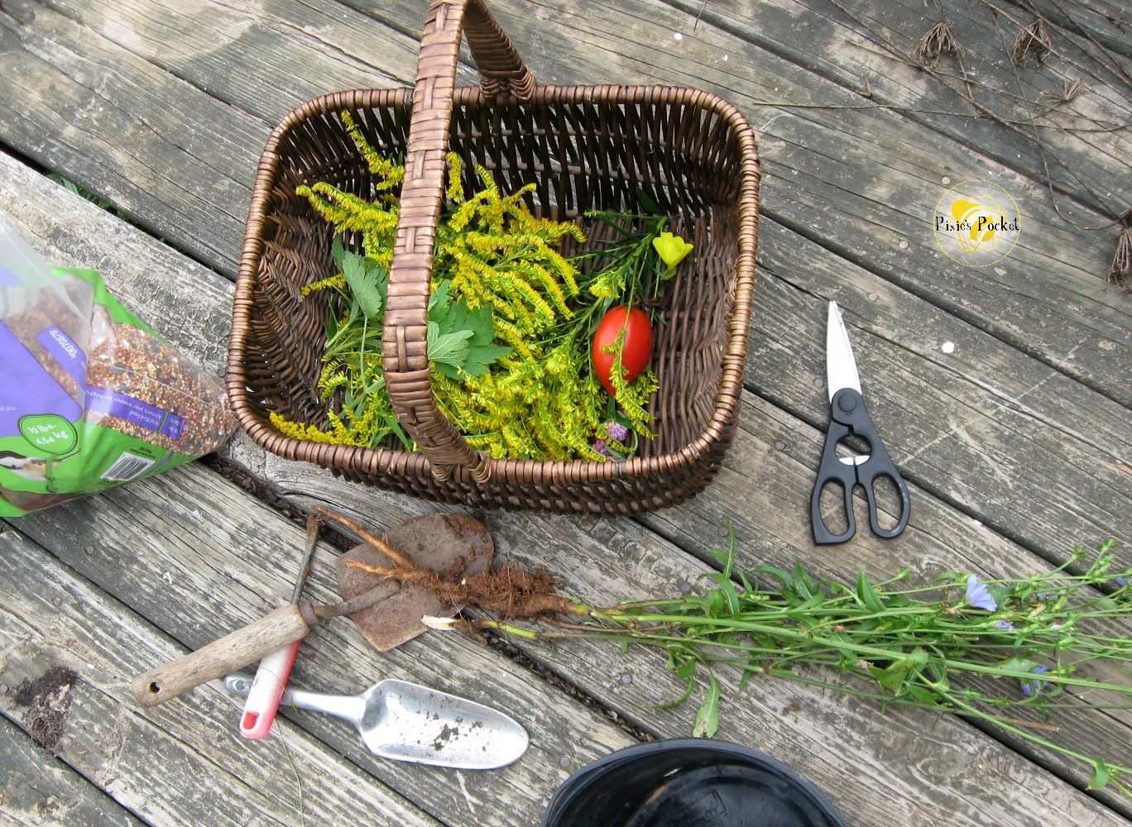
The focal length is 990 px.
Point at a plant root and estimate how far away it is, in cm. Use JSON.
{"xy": [486, 590], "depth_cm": 84.5}
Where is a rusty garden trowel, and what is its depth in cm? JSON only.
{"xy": [357, 595], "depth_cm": 86.8}
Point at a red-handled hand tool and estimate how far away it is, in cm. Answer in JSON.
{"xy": [276, 658], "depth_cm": 84.0}
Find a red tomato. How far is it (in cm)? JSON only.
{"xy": [630, 347], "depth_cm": 81.1}
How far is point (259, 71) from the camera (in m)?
0.976
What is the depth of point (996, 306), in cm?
88.1
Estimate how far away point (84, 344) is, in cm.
80.1
